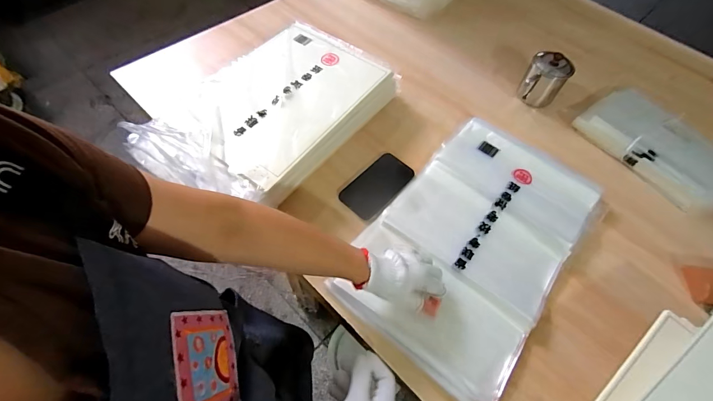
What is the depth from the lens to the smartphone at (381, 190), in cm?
68.8
